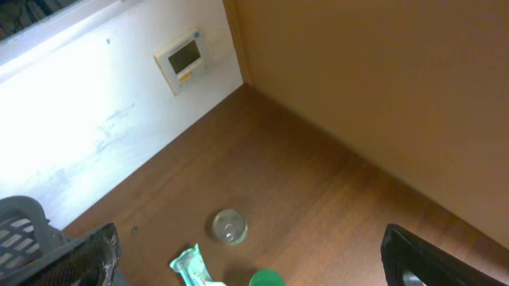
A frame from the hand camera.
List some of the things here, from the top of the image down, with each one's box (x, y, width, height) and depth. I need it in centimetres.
white wall thermostat: [154, 28, 58, 67], 62.2 cm
gray plastic basket: [0, 196, 127, 90], 43.4 cm
clear glass cup: [212, 209, 35, 35], 57.2 cm

